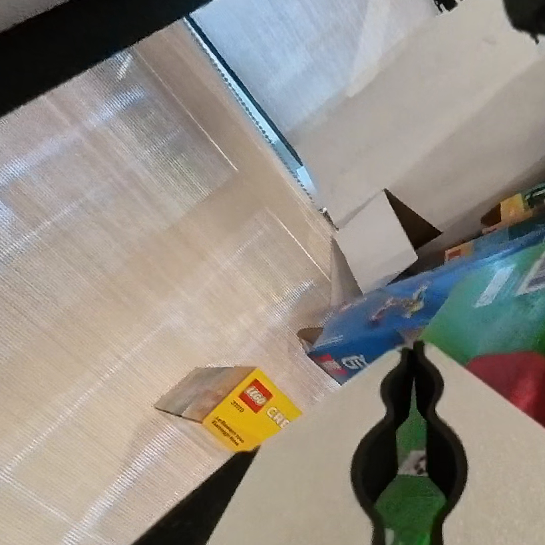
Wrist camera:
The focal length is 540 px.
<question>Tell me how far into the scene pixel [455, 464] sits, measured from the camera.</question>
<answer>Around 8.5 cm.</answer>
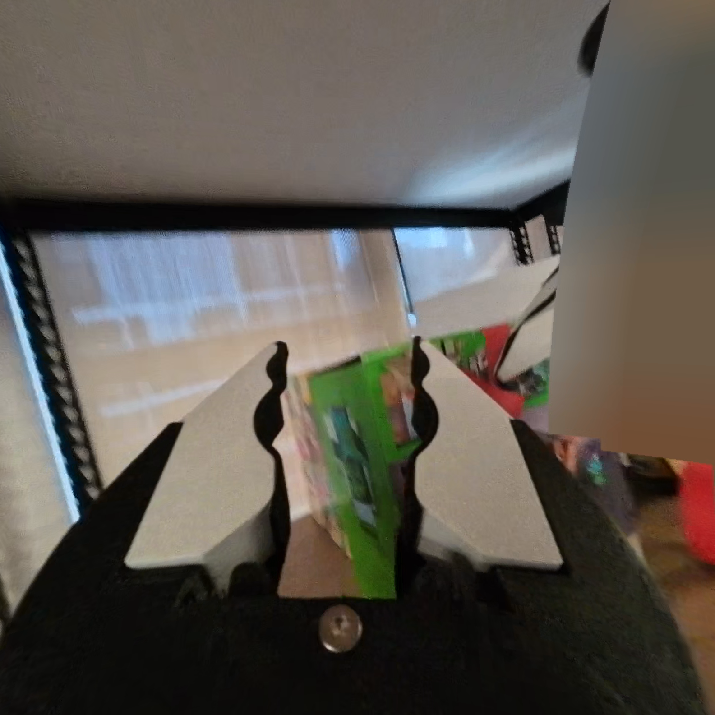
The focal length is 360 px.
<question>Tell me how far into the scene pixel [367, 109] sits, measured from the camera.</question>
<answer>Around 52.5 cm.</answer>
